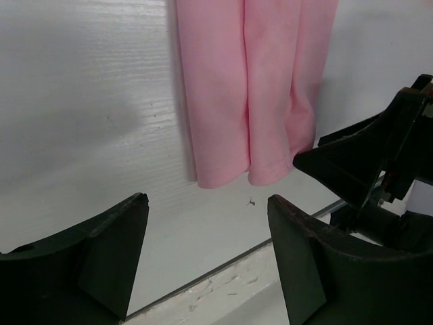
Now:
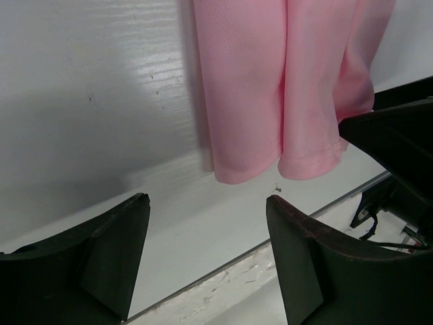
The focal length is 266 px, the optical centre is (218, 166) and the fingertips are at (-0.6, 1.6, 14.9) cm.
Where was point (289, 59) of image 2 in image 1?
[250, 94]
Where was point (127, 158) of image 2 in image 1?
[129, 166]
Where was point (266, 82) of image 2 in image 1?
[235, 110]
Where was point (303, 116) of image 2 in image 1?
[263, 135]
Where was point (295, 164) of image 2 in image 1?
[260, 172]
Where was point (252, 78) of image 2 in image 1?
[223, 105]
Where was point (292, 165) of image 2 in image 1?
[258, 173]
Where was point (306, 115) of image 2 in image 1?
[266, 134]
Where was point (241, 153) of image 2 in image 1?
[217, 162]
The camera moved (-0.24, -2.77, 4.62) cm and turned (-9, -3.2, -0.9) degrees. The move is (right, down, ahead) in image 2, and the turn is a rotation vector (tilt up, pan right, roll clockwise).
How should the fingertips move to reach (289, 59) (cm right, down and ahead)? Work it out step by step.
In image 1: (250, 94)
Lens distortion: small
Corrected for the turn = (250, 94) rotated by (9, 3.2, 0.9) degrees = (269, 47)
Shift in x = 269 - 289 = -20 px
Pixels from centre = 269 - 218 = 51 px
Depth = (focal length * move right - pixels from centre * move ahead) / shift = (266 * (-0.24) - 51 * 4.62) / (-20) = (-63.84 - 235.62) / (-20) = -299.46 / (-20) = 15.0 cm
Right of the camera = (x - centre x) * depth / focal length = (289 - 218) * 15.0 / 266 = 4.0 cm
Down from the camera = (y - centre y) * depth / focal length = (59 - 166) * 15.0 / 266 = -6.0 cm
From the fingertips = (right, down, depth) - fingertips = (4.0, -6.0, 15.0) - (-0.6, 1.6, 14.9) = (4.6, -7.6, 0.1) cm
Would closing now pinch that exact spot? no
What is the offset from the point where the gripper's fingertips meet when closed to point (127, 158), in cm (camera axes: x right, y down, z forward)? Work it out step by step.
In image 1: (129, 166)
Lens distortion: small
Corrected for the turn = (129, 166) rotated by (9, 3.2, 0.9) degrees = (145, 123)
Shift in y = 123 - 158 = -35 px
Pixels from centre = 123 - 166 = -43 px
Depth = (focal length * move down - pixels from centre * move ahead) / shift = (266 * (-2.77) - (-43) * 4.62) / (-35) = (-736.82 - (-198.66)) / (-35) = -538.16 / (-35) = 15.4 cm
Right of the camera = (x - centre x) * depth / focal length = (127 - 218) * 15.4 / 266 = -5.3 cm
Down from the camera = (y - centre y) * depth / focal length = (158 - 166) * 15.4 / 266 = -0.5 cm
From the fingertips = (right, down, depth) - fingertips = (-5.3, -0.5, 15.4) - (-0.6, 1.6, 14.9) = (-4.7, -2.1, 0.5) cm
Would closing now pinch that exact spot? no
